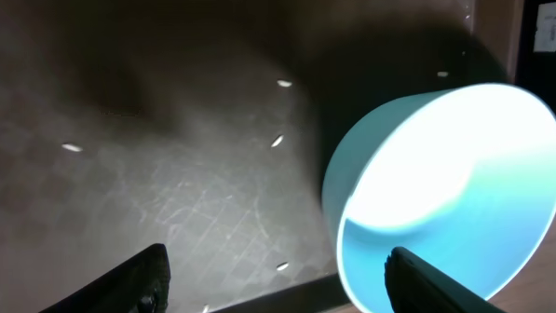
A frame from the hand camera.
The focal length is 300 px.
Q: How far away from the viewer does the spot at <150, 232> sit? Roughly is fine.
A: 15 centimetres.
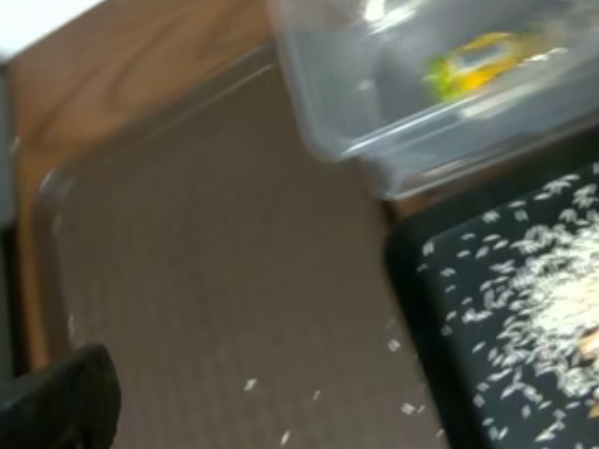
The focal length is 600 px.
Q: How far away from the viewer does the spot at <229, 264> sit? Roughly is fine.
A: 45 centimetres.
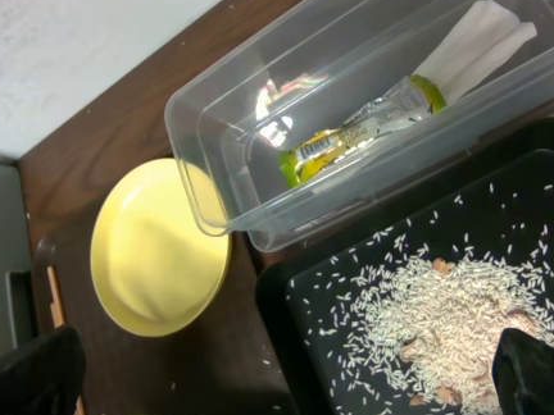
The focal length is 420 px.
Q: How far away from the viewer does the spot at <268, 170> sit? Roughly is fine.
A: 41 centimetres.
